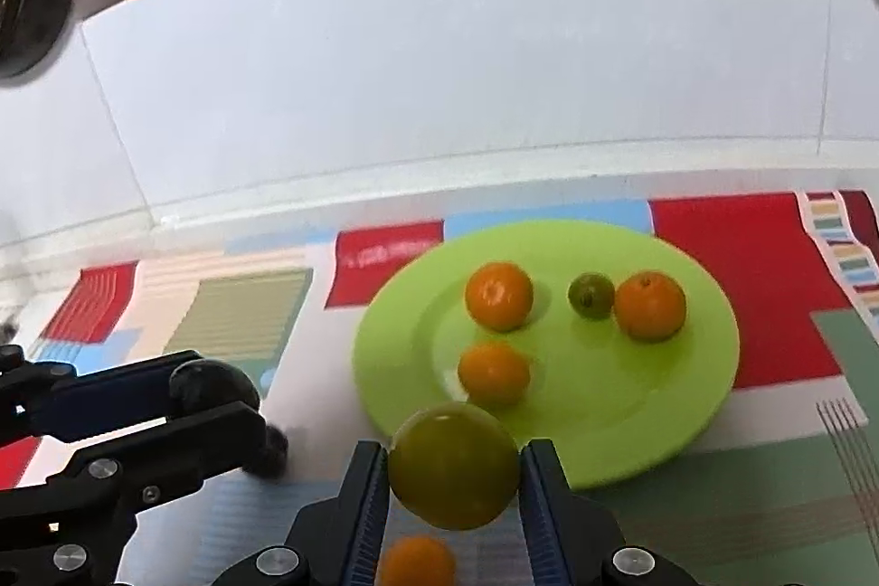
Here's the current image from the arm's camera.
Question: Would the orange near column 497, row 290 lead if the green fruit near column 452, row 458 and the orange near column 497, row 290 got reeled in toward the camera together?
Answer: no

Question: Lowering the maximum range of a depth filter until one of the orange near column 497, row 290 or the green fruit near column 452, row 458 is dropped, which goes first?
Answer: the orange

